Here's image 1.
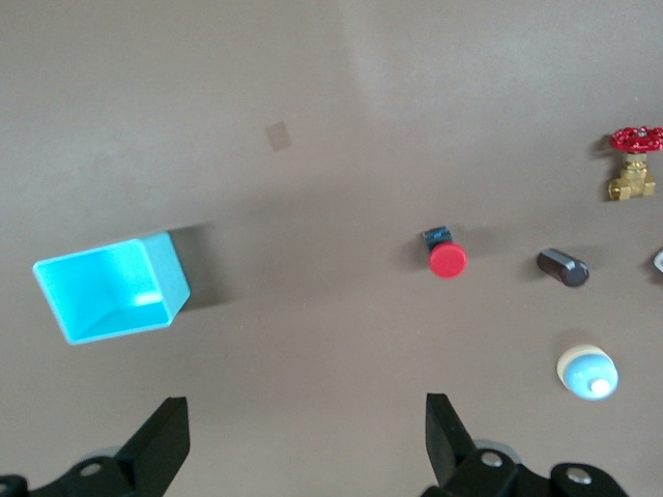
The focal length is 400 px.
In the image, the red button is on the right.
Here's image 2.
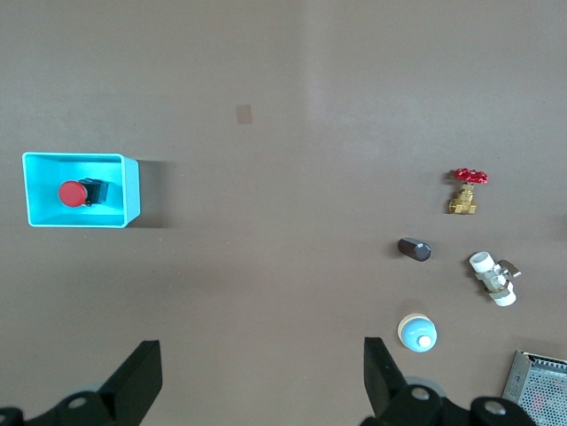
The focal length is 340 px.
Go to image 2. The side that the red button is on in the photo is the left.
